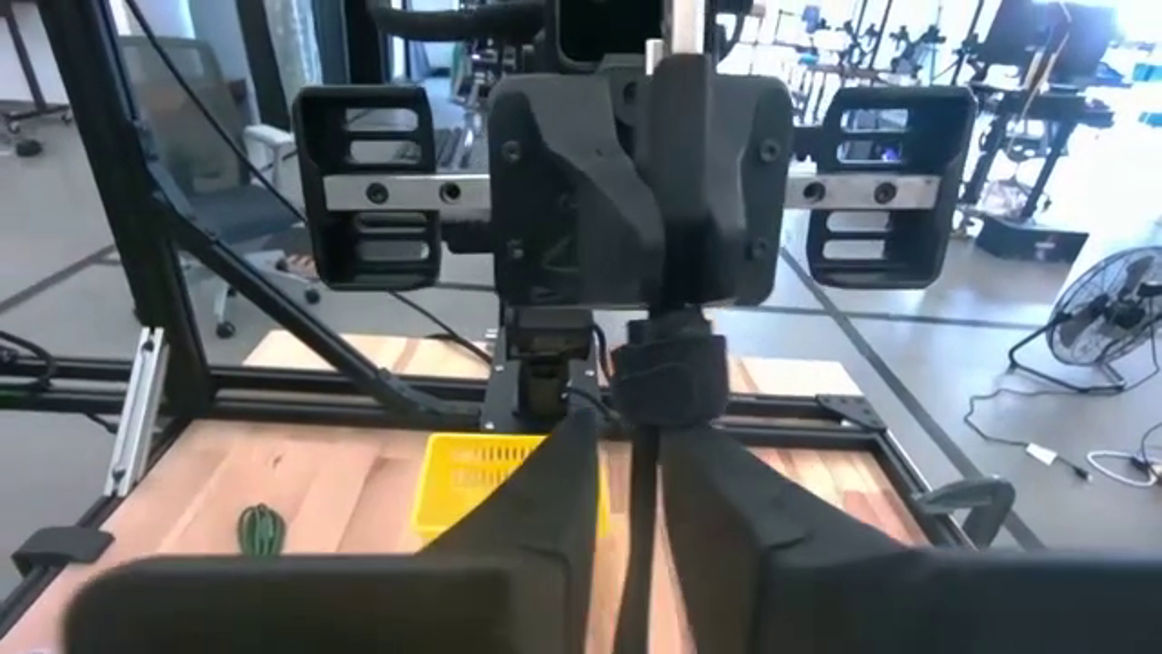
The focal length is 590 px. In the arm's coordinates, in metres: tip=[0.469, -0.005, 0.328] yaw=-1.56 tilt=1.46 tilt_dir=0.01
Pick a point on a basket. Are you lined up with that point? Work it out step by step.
Basket: at (469, 460)
Where the gripper would land if lowered straight down: (632, 430)
Offset right in the image ~ -0.082 m
Offset up in the image ~ 0.328 m (measured in the arm's xy plane; from this camera angle, the point appears below the landing spot)
Image right, in the arm's axes = (cos(yaw), sin(yaw)) = (cos(-1.56), sin(-1.56)) = (0.011, -1.000)
Image up, in the arm's axes = (-sin(yaw), cos(yaw)) = (1.000, 0.011)
Move = offset right * image right + offset up * image up = -0.082 * (0.011, -1.000) + 0.328 * (1.000, 0.011) = (0.327, 0.086) m
New position = tip + move = (0.469, -0.005) + (0.327, 0.086) = (0.796, 0.081) m
Distance to move = sqrt(0.327**2 + 0.086**2) = 0.338 m
Lined up (within 0.02 m)? 0.338 >= 0.02, so no
